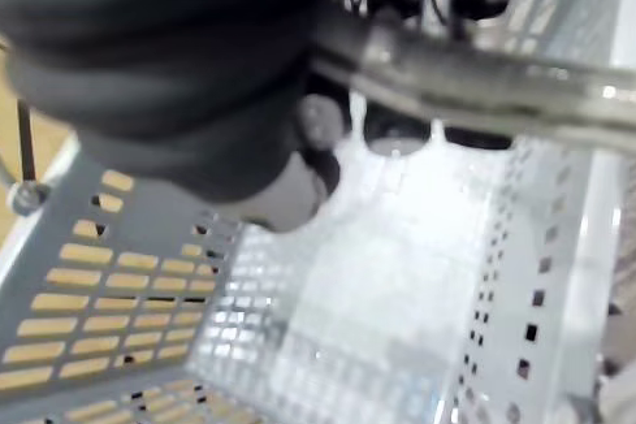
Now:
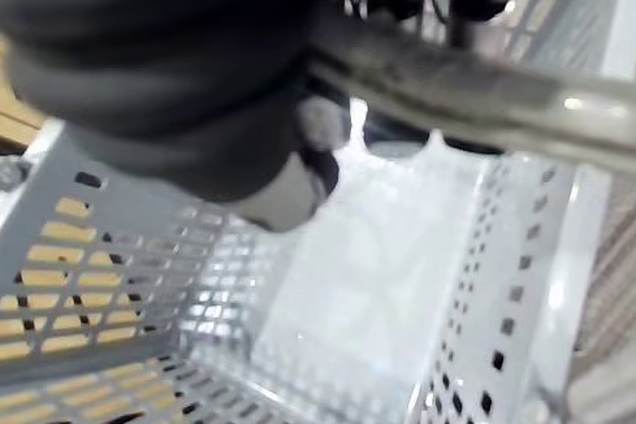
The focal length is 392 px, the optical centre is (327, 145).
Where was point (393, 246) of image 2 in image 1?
[465, 199]
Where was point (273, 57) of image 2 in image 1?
on the gripper
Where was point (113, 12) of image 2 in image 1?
on the gripper
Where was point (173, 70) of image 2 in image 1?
on the gripper
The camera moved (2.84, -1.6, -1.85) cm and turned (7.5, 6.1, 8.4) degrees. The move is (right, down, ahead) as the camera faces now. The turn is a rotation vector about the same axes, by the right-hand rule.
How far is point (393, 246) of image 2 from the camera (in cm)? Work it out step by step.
Match in image 1: (465, 199)
Lens distortion: small
Without the rotation = (465, 199) rotated by (-7.5, -6.1, -8.4) degrees = (432, 232)
Parallax in x = 432 - 393 = 39 px
Pixels from centre = 432 - 327 = 105 px
Depth = (focal length * move right - pixels from centre * move ahead) / parallax = (392 * 2.84 - 105 * (-1.85)) / 39 = (1113.28 - (-194.25)) / 39 = 1307.53 / 39 = 33.5 cm
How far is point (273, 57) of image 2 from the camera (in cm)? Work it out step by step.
Match in image 1: it moves with the camera, so can't triangulate
Depth: about 6.0 cm
